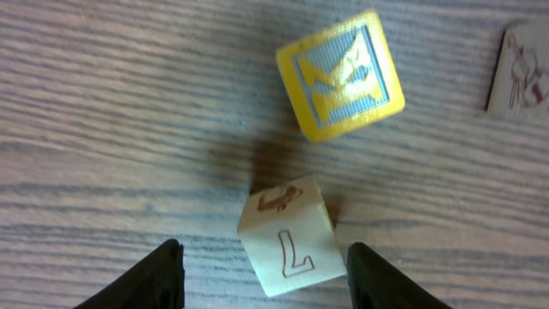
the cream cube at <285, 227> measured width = 3.0 cm.
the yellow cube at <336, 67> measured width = 3.0 cm.
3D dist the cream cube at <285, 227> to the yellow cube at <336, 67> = 5.2 cm.
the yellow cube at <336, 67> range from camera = 7.8 cm.
